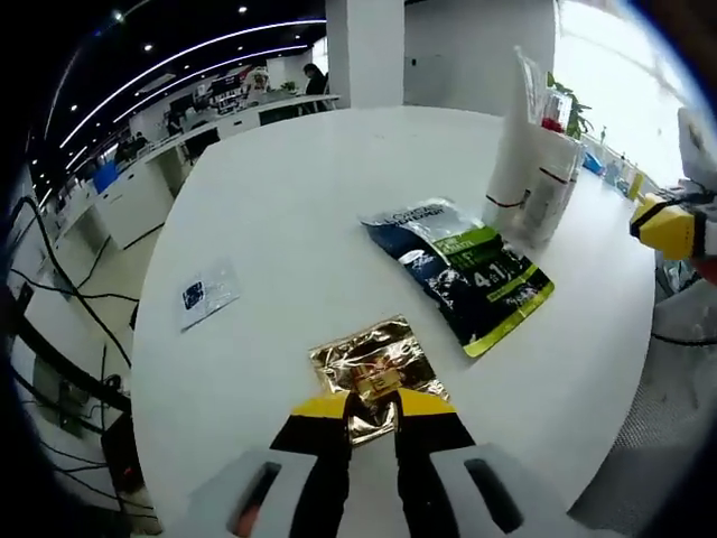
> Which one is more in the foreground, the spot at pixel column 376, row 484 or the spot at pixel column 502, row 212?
The spot at pixel column 376, row 484.
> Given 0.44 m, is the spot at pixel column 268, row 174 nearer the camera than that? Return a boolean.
True
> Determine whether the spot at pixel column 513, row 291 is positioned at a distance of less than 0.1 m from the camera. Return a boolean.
False
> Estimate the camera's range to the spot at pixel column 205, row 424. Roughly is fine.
0.10 m.
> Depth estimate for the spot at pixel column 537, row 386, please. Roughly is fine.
0.12 m.
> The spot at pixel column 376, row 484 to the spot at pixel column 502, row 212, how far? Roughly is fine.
0.24 m.
